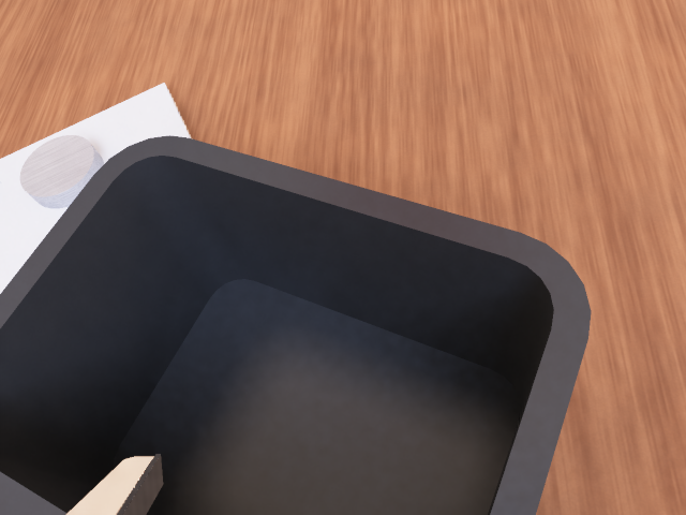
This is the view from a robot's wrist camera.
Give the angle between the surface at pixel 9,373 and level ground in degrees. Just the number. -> 90
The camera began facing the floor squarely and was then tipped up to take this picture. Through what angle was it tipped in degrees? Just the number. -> 32
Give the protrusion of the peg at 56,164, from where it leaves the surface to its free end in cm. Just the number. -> 1.0
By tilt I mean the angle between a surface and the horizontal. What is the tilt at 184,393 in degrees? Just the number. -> 0
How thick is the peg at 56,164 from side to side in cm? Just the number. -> 3.8
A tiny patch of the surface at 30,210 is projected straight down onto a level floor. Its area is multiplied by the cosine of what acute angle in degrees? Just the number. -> 0
